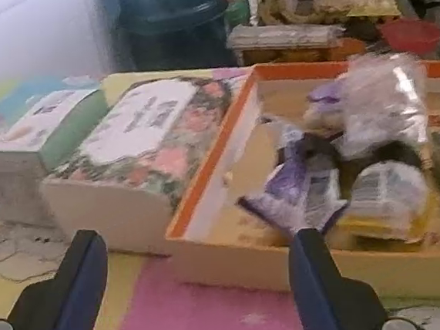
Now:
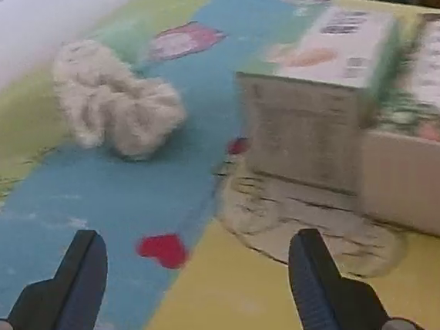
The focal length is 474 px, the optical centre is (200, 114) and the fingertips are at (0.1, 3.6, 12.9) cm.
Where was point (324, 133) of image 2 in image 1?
[28, 187]
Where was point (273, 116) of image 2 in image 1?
out of view
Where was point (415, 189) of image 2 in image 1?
[84, 217]
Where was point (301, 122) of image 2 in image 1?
[12, 181]
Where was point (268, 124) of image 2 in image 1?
out of view
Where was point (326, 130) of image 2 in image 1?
[28, 185]
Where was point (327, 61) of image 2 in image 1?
[25, 135]
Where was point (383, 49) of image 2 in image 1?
[70, 120]
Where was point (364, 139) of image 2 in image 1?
[41, 187]
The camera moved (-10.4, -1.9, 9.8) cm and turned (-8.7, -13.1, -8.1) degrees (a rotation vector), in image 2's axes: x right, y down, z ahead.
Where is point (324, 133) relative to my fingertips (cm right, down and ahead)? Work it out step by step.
Match in image 1: (28, 187)
Lens distortion: too large to triangulate
Estimated depth ~ 21.9 cm
Right of the camera = (x - centre x) * depth / focal length = (324 - 200) * 21.9 / 474 = 5.7 cm
Down from the camera = (y - centre y) * depth / focal length = (133 - 114) * 21.9 / 474 = 0.9 cm
From the fingertips = (right, down, depth) - fingertips = (5.7, 0.9, 21.9) - (0.1, 3.6, 12.9) = (5.6, -2.7, 9.0) cm
Would the fingertips close on that exact spot? no
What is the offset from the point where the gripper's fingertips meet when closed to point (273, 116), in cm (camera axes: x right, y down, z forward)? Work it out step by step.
Match in image 1: out of view, so can't triangulate
Estimated depth ~ 23.0 cm
Right of the camera = (x - centre x) * depth / focal length = (273 - 200) * 23.0 / 474 = 3.5 cm
Down from the camera = (y - centre y) * depth / focal length = (116 - 114) * 23.0 / 474 = 0.1 cm
From the fingertips = (right, down, depth) - fingertips = (3.5, 0.1, 23.0) - (0.1, 3.6, 12.9) = (3.4, -3.5, 10.1) cm
Would the fingertips close on that exact spot? no
